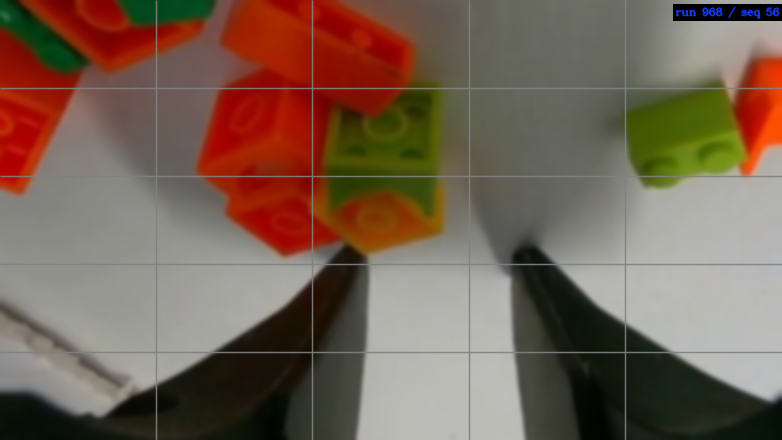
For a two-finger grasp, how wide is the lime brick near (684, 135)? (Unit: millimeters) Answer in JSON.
{"answer_mm": 16}

